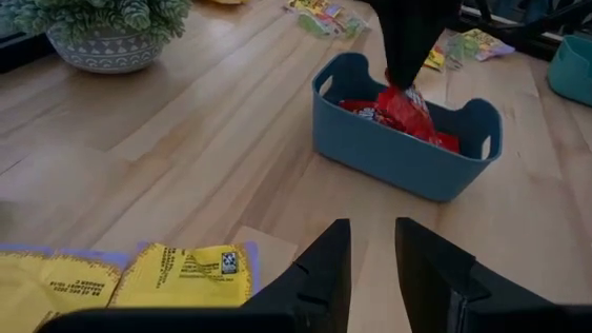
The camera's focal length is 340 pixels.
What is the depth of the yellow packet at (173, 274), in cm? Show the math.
True size ≈ 7.3 cm
Edges: (124, 274), (258, 274)
Apparent size = 258 - 124 = 134 px
Depth = focal length * true size / apparent size = 340 * 7.3 / 134 = 18.5 cm
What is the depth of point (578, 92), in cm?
48.7
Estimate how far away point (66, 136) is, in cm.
25.4
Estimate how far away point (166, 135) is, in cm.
27.7
